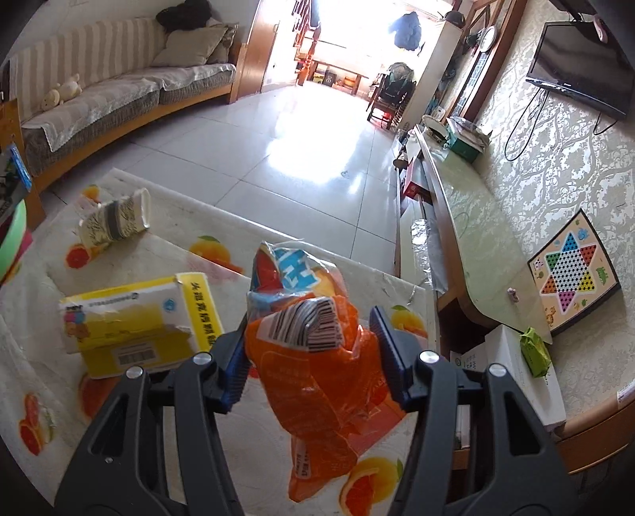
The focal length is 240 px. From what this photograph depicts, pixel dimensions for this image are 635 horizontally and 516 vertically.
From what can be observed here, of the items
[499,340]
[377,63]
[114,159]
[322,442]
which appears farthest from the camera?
[377,63]

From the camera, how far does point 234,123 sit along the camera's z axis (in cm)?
151.2

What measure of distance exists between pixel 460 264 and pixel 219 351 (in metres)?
0.54

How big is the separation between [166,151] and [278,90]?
6.737 ft

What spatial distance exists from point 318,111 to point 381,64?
87.29 inches

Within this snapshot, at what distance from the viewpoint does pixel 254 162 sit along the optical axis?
48.09 inches

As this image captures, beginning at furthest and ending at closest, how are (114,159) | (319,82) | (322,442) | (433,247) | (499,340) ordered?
1. (319,82)
2. (114,159)
3. (433,247)
4. (499,340)
5. (322,442)

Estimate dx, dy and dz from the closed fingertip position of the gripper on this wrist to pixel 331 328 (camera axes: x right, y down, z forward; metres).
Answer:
(0.005, -0.008, -0.044)

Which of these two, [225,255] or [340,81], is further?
[340,81]

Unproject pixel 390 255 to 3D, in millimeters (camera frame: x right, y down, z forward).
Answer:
(327, 31, 1041)

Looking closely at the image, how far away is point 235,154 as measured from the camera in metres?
1.22

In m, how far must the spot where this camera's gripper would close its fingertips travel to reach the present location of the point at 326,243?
0.84

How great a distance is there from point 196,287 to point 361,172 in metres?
1.49

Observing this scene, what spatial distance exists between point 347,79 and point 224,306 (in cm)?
466.4

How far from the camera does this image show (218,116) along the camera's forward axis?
60.30 inches

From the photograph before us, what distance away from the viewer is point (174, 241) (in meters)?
0.24

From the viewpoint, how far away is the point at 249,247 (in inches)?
10.76

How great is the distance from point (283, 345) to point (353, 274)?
21.7cm

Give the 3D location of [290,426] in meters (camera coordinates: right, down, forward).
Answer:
(-0.010, 0.073, 0.080)

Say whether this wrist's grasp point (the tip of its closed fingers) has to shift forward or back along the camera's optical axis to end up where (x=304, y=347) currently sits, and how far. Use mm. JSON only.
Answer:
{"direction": "back", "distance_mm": 48}

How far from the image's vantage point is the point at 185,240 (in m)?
0.25

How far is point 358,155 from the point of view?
1699 mm

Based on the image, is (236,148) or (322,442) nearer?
(322,442)

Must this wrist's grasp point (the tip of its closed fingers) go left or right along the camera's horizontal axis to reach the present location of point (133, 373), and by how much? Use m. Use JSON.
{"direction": "left", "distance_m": 0.063}

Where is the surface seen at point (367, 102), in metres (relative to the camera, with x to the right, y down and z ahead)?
(0.861, -2.458, 3.505)

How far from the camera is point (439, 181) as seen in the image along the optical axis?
763 millimetres
